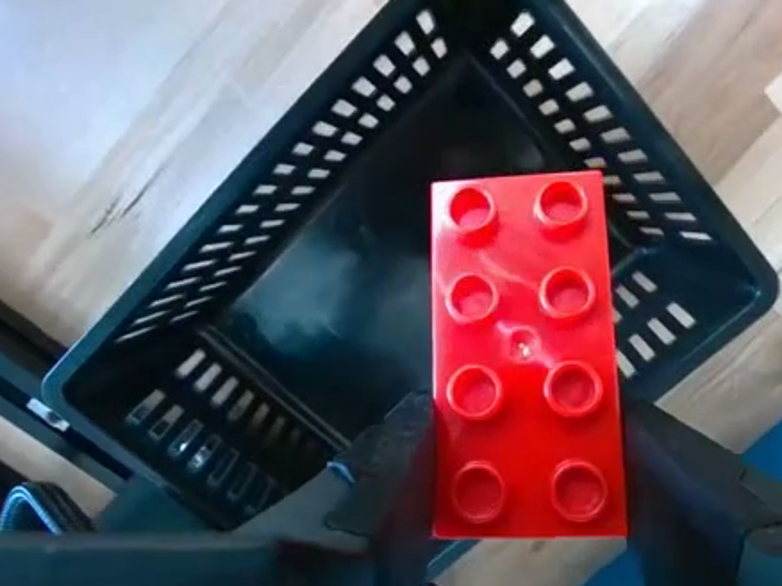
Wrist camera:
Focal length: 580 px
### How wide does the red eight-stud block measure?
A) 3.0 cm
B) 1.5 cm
A

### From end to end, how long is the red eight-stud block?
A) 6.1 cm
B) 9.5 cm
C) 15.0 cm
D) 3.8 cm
A

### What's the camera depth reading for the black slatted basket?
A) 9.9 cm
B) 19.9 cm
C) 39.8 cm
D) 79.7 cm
B

